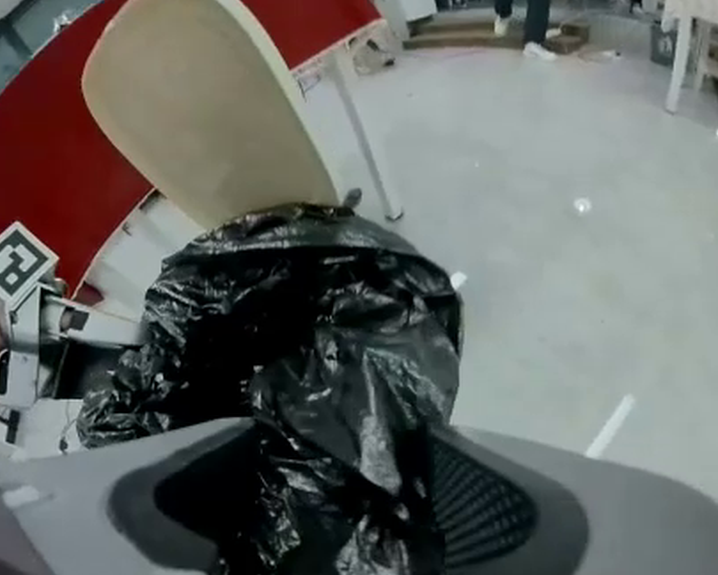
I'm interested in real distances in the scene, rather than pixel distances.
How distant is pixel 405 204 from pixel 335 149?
0.61 metres

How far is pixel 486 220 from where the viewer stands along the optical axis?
70.3cm

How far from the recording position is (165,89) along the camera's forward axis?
30.1cm

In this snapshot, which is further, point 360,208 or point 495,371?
point 360,208

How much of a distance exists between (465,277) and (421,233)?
20.4 cm

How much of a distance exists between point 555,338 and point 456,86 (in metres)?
1.62

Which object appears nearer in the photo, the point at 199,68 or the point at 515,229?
the point at 199,68

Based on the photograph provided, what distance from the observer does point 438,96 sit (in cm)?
134.6

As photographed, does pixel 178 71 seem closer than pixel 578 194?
Yes

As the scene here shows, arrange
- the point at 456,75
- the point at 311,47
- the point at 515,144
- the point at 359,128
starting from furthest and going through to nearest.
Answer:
the point at 456,75 > the point at 515,144 > the point at 359,128 > the point at 311,47

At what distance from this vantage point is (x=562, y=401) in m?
0.39

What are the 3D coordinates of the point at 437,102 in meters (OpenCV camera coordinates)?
(0.440, -1.016, 1.299)

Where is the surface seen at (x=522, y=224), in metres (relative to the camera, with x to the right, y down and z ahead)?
(0.435, -0.168, 0.656)

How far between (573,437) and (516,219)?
542 mm

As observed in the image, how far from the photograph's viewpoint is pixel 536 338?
48.0 centimetres

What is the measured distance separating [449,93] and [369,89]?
29.05 inches

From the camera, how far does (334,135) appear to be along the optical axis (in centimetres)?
133.6

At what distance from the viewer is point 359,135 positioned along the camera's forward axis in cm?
62.5

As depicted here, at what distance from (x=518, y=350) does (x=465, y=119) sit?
1.10 m

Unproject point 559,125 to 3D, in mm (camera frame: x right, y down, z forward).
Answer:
(831, -667, 881)

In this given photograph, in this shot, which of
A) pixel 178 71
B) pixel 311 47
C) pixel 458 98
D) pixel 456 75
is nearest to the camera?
pixel 178 71

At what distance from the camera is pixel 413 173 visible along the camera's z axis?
0.95 m

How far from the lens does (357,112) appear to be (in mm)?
565
